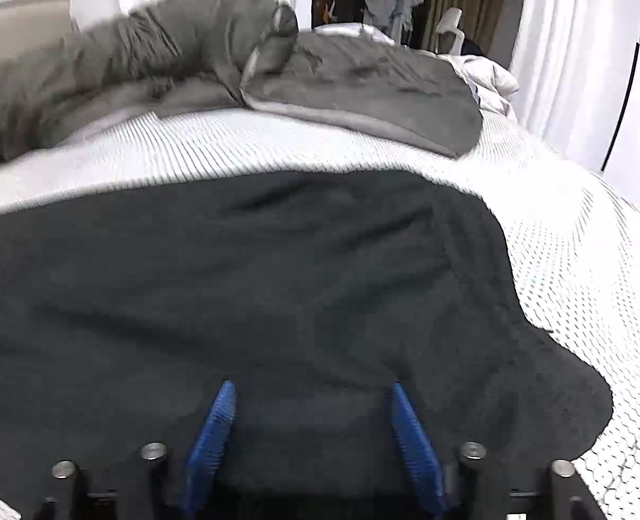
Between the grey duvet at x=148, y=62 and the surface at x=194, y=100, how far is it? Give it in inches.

8 inches.

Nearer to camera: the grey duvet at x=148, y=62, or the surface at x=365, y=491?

The surface at x=365, y=491.

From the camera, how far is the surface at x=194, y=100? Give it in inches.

27 inches.

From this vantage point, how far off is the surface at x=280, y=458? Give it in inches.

4 inches.

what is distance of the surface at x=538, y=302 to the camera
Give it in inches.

9 inches.

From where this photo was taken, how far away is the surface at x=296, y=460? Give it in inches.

4 inches.

